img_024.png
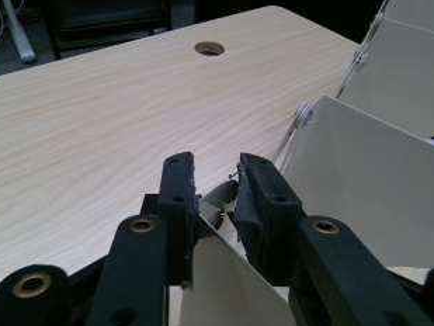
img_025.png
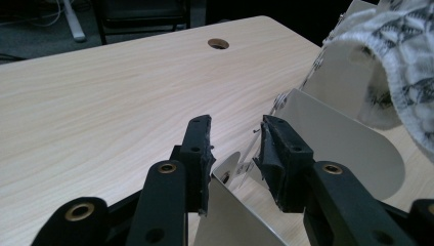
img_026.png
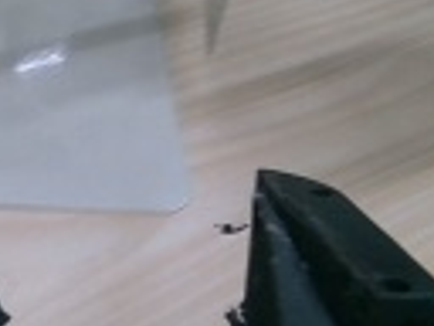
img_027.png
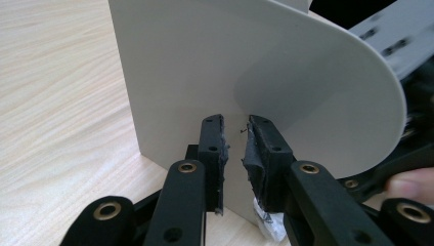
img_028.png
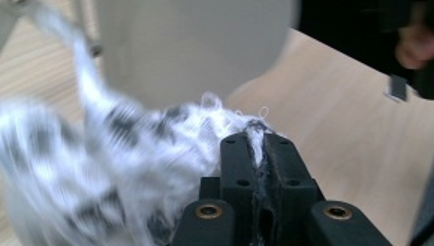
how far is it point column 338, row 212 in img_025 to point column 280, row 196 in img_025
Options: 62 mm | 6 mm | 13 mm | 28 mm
28 mm
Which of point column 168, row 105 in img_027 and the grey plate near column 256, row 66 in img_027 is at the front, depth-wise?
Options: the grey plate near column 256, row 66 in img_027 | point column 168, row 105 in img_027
the grey plate near column 256, row 66 in img_027
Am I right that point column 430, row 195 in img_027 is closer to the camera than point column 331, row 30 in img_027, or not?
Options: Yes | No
No
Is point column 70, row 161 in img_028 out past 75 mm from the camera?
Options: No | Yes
Yes
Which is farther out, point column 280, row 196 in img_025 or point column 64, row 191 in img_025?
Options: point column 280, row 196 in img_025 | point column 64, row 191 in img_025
point column 64, row 191 in img_025
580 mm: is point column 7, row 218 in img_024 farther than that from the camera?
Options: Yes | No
No
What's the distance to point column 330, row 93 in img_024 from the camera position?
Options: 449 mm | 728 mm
449 mm
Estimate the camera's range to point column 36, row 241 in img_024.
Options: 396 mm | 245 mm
245 mm
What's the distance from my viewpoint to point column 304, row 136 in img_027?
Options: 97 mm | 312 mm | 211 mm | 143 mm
97 mm
